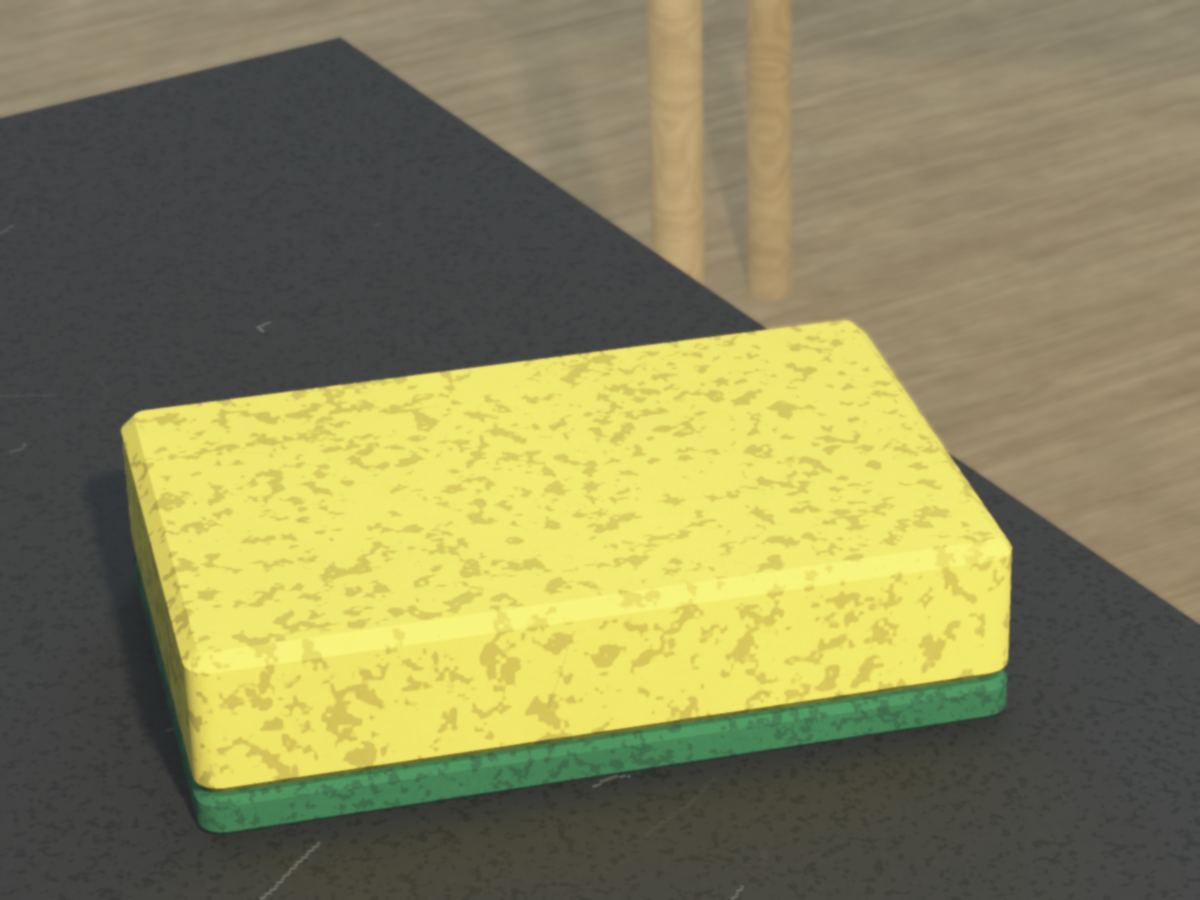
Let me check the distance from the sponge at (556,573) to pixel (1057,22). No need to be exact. 2.3 metres.
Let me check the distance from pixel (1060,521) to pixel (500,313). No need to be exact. 1.5 metres.
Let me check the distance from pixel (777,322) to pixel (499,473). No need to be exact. 1.8 metres.
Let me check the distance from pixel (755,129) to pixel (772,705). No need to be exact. 1.8 metres.
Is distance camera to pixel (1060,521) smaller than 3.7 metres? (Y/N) Y.
